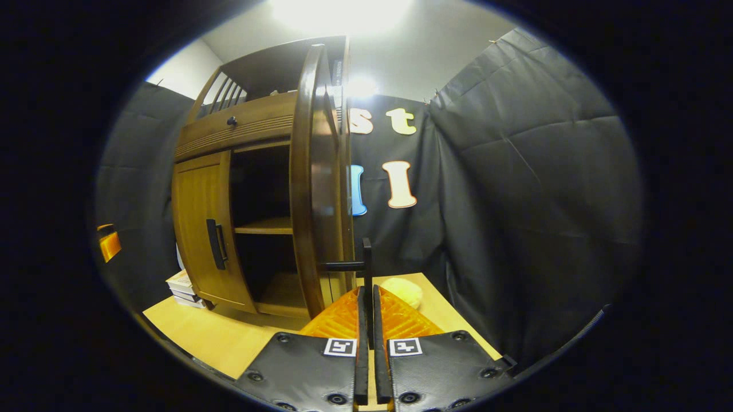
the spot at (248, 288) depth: 39 centimeters
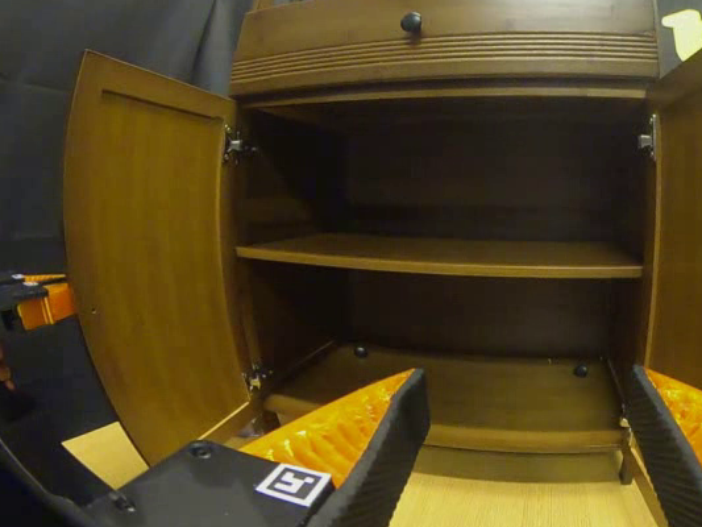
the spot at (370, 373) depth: 77 centimeters
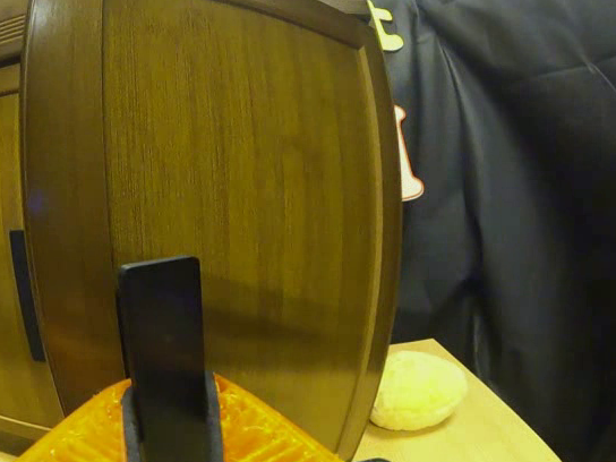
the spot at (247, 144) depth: 19 centimeters
